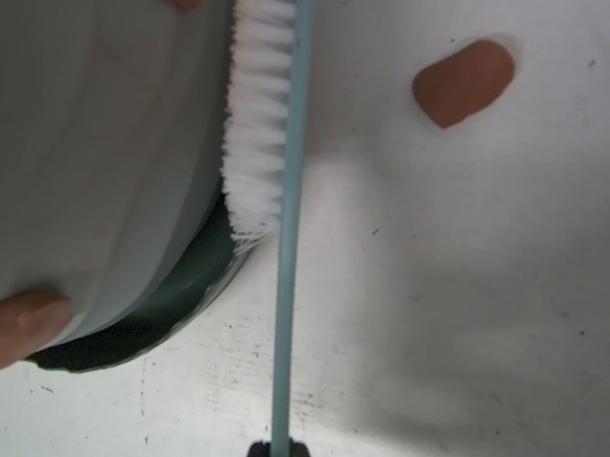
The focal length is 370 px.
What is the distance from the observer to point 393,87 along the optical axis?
13.2 cm

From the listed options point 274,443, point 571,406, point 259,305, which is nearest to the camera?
point 274,443

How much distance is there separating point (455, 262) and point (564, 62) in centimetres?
6.1

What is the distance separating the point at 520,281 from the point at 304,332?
0.071 metres

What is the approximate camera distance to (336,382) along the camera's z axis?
13.4 centimetres

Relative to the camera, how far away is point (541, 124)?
0.119 metres

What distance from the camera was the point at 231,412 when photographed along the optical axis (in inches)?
5.74

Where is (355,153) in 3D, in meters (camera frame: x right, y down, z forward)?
(0.017, -0.024, 0.134)

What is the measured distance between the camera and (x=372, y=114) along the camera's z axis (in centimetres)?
13.3

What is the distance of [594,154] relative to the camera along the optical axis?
0.379 feet

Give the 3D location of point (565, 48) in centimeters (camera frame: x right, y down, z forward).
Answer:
(7.4, -4.8, 11.9)

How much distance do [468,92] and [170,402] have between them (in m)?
0.160

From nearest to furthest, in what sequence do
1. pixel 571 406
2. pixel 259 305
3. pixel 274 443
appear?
pixel 274 443
pixel 571 406
pixel 259 305

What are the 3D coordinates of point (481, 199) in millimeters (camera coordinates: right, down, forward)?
(55, -8, 123)

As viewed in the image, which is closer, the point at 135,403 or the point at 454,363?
the point at 454,363

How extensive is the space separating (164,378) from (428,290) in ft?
0.380

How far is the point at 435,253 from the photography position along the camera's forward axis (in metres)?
0.126

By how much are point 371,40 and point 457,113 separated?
0.123 feet

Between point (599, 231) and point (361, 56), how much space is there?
0.088m

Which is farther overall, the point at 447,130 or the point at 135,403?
the point at 135,403

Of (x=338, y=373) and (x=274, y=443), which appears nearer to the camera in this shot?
(x=274, y=443)

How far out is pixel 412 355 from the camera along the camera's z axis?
127 mm

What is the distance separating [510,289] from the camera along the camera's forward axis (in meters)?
0.120
